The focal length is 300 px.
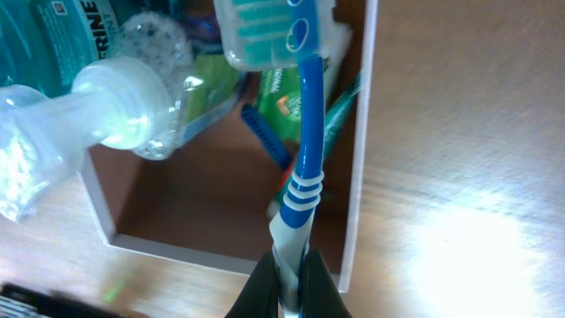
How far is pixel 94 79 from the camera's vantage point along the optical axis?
125 mm

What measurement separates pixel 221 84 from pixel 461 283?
27.8 cm

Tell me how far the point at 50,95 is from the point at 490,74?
0.262m

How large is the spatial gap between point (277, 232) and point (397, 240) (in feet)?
0.720

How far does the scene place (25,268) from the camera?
18.93 inches

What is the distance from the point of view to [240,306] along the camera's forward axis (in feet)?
0.202

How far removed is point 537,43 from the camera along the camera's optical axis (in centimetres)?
18.6

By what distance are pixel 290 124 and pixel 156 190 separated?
161 millimetres

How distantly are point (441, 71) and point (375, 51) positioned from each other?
4.8 cm

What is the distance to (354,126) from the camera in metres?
0.236

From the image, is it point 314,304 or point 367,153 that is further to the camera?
point 367,153

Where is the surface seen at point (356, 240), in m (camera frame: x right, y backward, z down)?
(0.071, -0.285, 0.078)

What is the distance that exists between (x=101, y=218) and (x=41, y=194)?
132 millimetres

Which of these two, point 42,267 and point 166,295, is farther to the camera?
point 42,267

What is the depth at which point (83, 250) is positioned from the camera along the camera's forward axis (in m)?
0.416

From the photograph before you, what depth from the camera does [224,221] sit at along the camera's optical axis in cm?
27.1

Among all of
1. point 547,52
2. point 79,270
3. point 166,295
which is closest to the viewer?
point 547,52

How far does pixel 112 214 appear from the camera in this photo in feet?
0.785

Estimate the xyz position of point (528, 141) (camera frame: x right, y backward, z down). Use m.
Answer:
(0.176, -0.210, -0.013)

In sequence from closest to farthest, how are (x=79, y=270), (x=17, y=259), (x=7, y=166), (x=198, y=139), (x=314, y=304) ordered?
(x=314, y=304) → (x=7, y=166) → (x=198, y=139) → (x=79, y=270) → (x=17, y=259)

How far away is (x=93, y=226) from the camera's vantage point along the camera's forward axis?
0.386m

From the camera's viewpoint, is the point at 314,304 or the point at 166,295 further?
the point at 166,295

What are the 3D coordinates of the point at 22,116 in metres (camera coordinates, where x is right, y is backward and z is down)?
(-0.088, -0.099, -0.014)
